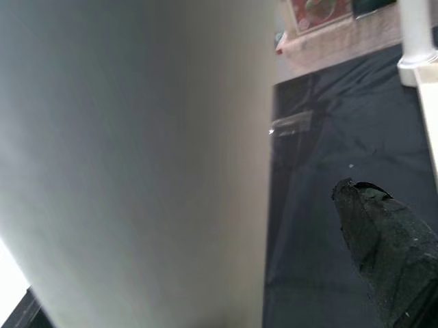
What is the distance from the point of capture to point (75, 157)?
0.146 feet

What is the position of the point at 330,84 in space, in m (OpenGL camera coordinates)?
(0.250, 0.174, -0.616)

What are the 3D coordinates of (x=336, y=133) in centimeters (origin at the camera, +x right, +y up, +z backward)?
(20.0, 5.0, -47.0)

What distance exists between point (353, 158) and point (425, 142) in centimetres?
8.7

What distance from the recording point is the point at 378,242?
0.238ft

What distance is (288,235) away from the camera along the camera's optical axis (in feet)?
1.15

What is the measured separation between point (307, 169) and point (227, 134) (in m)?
0.41

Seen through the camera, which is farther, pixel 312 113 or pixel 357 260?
pixel 312 113

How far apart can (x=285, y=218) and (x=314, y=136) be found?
0.613 feet

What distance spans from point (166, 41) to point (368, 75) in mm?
640

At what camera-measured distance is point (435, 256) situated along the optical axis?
62mm

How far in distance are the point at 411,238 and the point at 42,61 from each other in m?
0.09

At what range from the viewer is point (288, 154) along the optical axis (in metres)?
0.49

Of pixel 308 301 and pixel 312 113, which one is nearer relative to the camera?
pixel 308 301

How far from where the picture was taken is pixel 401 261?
6.5 centimetres

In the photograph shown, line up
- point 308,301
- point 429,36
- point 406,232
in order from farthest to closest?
point 429,36 > point 308,301 > point 406,232

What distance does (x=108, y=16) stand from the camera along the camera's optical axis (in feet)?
0.12

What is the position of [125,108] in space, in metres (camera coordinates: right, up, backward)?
(-0.014, 0.008, -0.041)

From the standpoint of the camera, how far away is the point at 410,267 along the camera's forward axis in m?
0.06

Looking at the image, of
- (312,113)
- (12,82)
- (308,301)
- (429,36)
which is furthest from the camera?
(312,113)

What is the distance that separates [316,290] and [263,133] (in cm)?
27.5

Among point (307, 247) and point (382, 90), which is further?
point (382, 90)

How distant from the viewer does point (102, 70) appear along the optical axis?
39 mm
